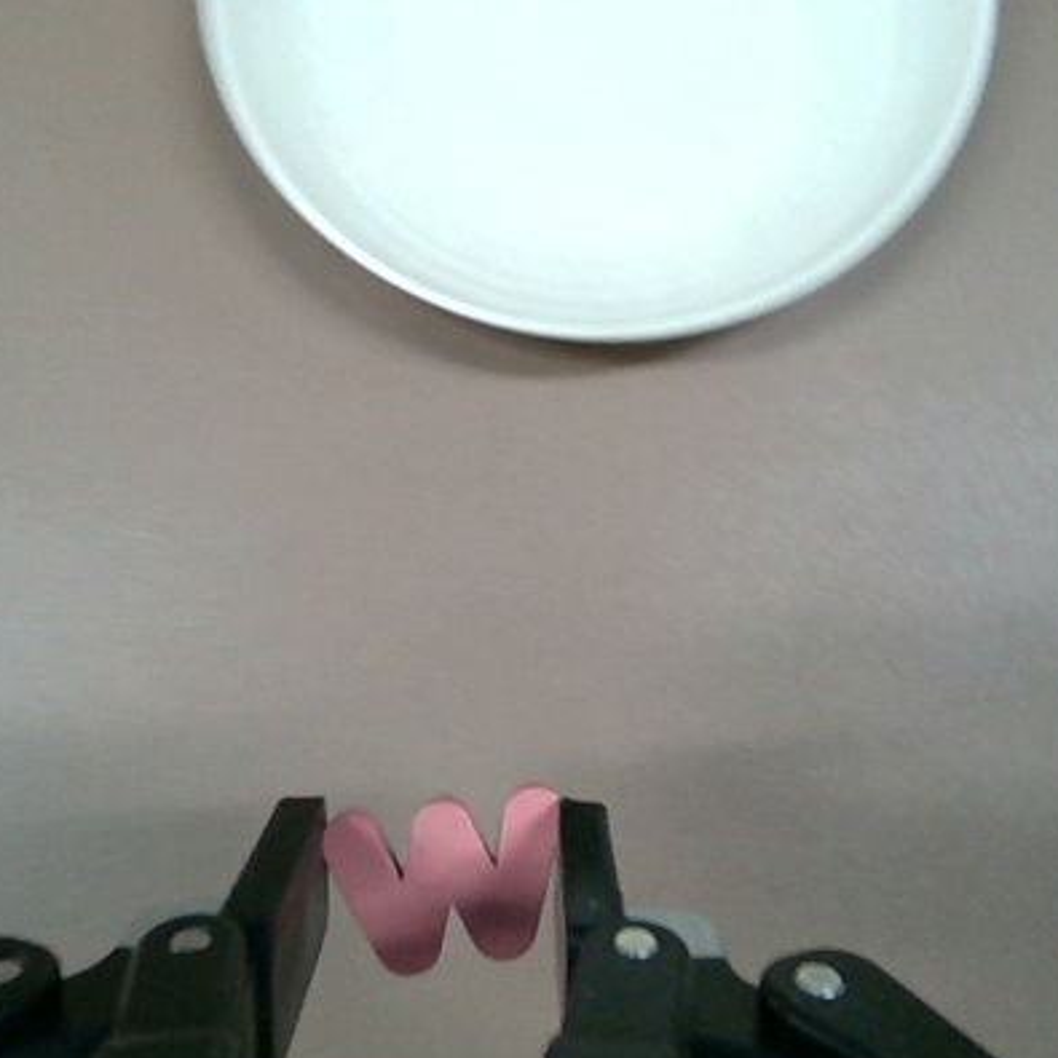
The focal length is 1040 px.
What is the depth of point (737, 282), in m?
0.258
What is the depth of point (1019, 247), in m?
0.275
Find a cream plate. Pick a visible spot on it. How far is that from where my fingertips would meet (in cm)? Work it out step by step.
Where the fingertips would meet: at (438, 891), depth ~ 16.4 cm
Cream plate: at (598, 92), depth ~ 27.7 cm
Forward = object depth - fingertip depth = 27.7 - 16.4 = 11.3 cm
Right of the fingertips ~ 3.6 cm
Down from the fingertips ~ -17.1 cm
Straight-line distance = sqrt(forward**2 + right**2 + down**2) = sqrt(11.3**2 + 3.6**2 + (-17.1)**2) = 20.8 cm
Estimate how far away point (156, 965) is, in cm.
11.2
